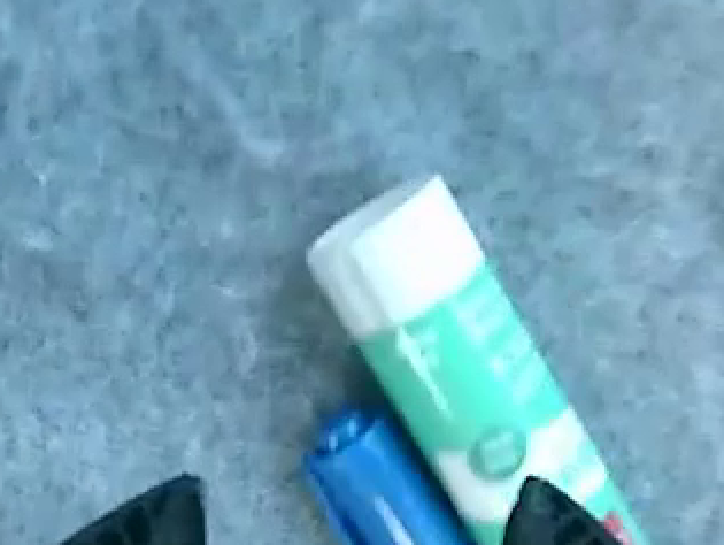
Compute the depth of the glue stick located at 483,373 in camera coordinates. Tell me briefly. About 13.2 cm.
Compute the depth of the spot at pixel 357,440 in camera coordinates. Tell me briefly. About 13.5 cm.
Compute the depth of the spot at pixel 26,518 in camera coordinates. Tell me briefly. About 13.8 cm.
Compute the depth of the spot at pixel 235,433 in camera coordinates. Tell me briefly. About 14.0 cm.
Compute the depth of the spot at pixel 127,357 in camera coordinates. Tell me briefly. About 13.7 cm.
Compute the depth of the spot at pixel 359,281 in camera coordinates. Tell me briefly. About 13.0 cm.
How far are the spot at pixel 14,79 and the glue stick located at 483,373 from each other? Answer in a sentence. That's roughly 7.0 cm.
